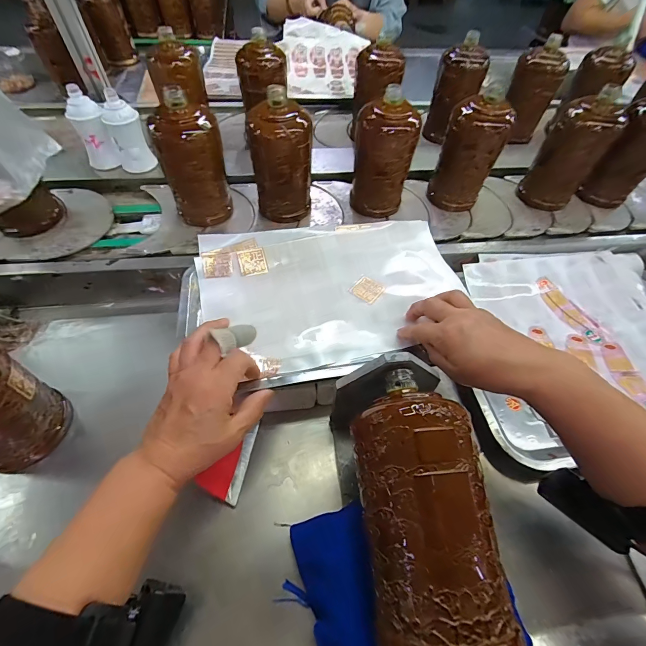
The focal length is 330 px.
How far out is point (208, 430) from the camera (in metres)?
0.272

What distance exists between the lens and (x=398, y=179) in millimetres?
526

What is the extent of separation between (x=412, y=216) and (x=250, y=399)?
438mm

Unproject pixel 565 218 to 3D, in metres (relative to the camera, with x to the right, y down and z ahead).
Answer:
(0.454, -0.196, 0.619)

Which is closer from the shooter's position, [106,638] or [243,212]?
[106,638]

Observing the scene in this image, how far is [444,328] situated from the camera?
1.037 ft

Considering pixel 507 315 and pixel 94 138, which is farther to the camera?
pixel 94 138

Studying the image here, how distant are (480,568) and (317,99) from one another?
0.942 meters

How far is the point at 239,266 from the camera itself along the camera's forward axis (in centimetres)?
44.2

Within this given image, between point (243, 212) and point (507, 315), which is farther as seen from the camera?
point (243, 212)

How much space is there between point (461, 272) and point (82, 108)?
656mm

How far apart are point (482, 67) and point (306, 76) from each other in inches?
17.10

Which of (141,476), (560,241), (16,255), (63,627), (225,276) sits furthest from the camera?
(560,241)

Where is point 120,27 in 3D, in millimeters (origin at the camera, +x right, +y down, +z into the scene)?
(-550, -802, 898)

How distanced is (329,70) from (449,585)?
1.070m

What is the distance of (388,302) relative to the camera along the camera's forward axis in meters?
0.416

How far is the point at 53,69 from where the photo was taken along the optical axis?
769mm

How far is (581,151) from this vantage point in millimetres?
545

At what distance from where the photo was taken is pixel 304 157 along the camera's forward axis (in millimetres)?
489

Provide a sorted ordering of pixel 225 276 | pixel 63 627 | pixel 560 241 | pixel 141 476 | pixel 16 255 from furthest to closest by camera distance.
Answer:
pixel 560 241 > pixel 16 255 > pixel 225 276 > pixel 141 476 > pixel 63 627

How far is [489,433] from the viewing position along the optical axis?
14.15 inches

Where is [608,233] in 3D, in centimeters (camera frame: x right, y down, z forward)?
(48.4, -15.1, 56.0)

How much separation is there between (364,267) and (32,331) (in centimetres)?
45.3
